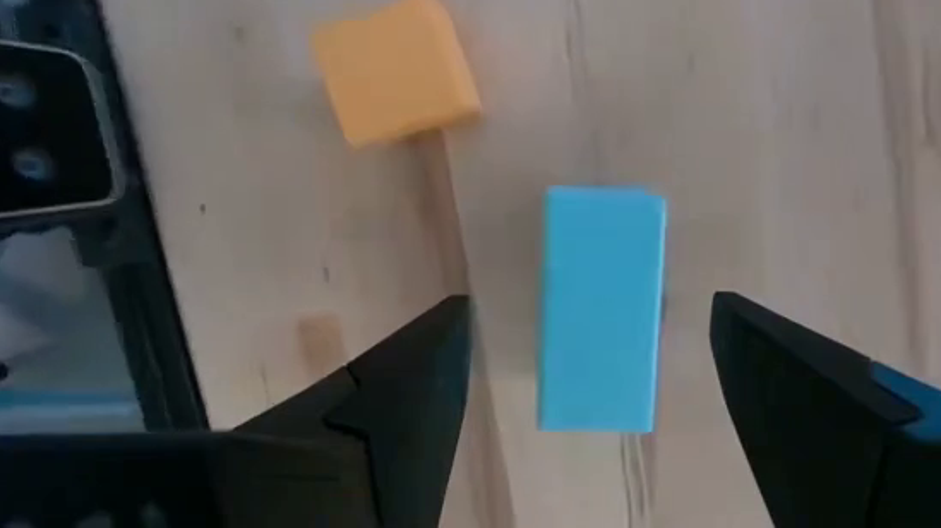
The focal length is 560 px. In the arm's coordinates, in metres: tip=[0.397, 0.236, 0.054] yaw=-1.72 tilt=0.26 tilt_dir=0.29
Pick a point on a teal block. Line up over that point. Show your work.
Teal block: at (599, 309)
Spot straight below the gripper: (602, 282)
Offset right in the picture ≈ -0.001 m
Offset up in the picture ≈ -0.006 m
Picture right, in the arm's axes = (cos(yaw), sin(yaw)) = (cos(-1.72), sin(-1.72)) = (-0.149, -0.989)
Picture up, in the arm's axes = (-sin(yaw), cos(yaw)) = (0.989, -0.149)
Move = offset right × picture right + offset up × picture up = -0.001 × (-0.149, -0.989) + (-0.006) × (0.989, -0.149) = (-0.006, 0.002) m
Goal = tip + move = (0.397, 0.236) + (-0.006, 0.002) = (0.391, 0.238) m
Distance to move = √((-0.006)² + 0.002²) = 0.006 m
Lined up to begin with (within 0.02 m)? 0.006 < 0.02, so yes
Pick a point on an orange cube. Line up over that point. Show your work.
Orange cube: at (395, 69)
Spot straight below the gripper: (602, 282)
Offset right in the picture ≈ -0.050 m
Offset up in the picture ≈ 0.051 m
Picture right, in the arm's axes = (cos(yaw), sin(yaw)) = (cos(-1.72), sin(-1.72)) = (-0.149, -0.989)
Picture up, in the arm's axes = (-sin(yaw), cos(yaw)) = (0.989, -0.149)
Move = offset right × picture right + offset up × picture up = -0.050 × (-0.149, -0.989) + 0.051 × (0.989, -0.149) = (0.058, 0.042) m
Goal = tip + move = (0.397, 0.236) + (0.058, 0.042) = (0.455, 0.278) m
Distance to move = √(0.058² + 0.042²) = 0.072 m
Lined up to begin with (within 0.02 m)? 0.072 ≥ 0.02, so no
